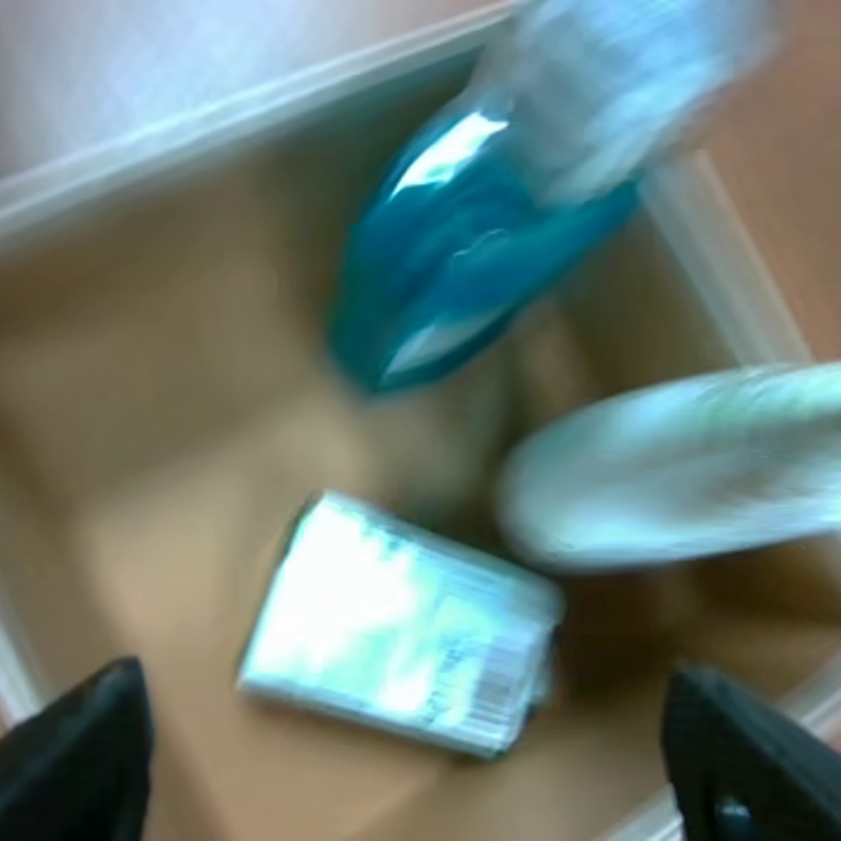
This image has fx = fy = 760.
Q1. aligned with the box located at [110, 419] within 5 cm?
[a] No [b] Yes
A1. [a]

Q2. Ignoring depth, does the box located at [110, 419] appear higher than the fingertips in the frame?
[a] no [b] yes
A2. [b]

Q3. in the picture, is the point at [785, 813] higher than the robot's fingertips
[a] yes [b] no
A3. [b]

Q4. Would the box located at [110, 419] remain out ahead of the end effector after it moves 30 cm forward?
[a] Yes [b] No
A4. [b]

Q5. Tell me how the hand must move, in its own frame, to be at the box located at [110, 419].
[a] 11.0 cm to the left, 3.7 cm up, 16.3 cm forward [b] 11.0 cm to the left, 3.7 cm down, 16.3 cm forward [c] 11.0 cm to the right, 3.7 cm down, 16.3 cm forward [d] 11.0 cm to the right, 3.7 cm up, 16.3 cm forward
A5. [b]

